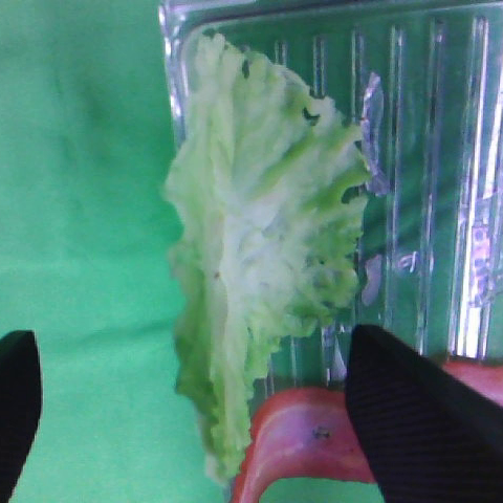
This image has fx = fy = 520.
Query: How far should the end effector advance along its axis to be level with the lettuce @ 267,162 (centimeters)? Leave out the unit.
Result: 5.7
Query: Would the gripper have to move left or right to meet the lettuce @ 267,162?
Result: right
